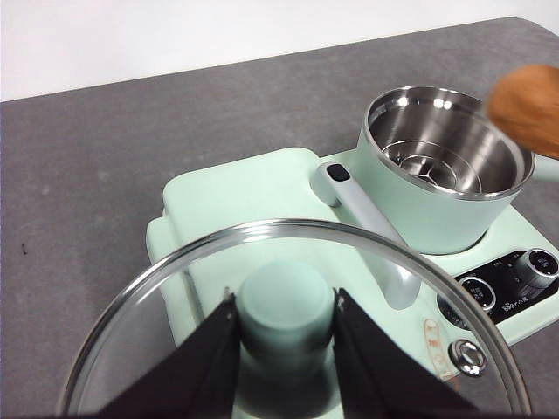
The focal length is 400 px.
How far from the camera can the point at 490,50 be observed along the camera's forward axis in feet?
2.601

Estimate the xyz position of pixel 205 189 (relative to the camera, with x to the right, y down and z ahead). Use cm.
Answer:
(-7.7, -1.9, 37.8)

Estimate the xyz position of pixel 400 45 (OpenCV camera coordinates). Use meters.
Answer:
(0.221, -0.318, 0.771)

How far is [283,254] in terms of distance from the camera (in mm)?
342

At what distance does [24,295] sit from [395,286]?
13.61 inches

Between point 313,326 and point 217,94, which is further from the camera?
point 217,94

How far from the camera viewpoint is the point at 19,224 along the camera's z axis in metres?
0.438

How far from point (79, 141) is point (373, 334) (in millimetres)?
544

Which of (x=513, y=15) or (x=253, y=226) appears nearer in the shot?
(x=253, y=226)

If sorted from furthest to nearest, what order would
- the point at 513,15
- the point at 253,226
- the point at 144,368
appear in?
the point at 513,15, the point at 253,226, the point at 144,368

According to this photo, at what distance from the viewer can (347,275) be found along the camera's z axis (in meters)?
0.328

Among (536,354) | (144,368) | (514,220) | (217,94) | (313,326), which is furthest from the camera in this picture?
(217,94)

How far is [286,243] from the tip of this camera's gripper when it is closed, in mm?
227

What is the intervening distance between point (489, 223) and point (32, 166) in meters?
0.523

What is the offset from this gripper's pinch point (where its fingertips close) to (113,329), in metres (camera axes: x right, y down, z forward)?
(-0.070, 0.018, 0.037)

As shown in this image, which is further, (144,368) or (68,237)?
(68,237)

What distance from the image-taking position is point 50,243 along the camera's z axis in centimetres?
42.6

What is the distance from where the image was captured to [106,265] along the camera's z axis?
414 millimetres

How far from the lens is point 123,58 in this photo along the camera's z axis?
60.6cm

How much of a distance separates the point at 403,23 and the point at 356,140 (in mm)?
363

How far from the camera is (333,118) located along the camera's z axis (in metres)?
0.606

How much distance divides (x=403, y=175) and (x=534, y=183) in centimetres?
32.6

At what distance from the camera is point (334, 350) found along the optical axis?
0.104 m

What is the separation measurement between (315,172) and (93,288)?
248 millimetres

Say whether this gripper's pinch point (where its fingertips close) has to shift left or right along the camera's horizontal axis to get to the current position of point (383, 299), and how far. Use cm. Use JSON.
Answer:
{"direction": "right", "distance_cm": 7.6}

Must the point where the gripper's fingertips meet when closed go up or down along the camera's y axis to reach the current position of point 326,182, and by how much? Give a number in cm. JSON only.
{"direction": "up", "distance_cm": 5.4}

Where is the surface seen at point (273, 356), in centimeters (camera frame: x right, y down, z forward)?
(-0.3, 4.0, 10.8)
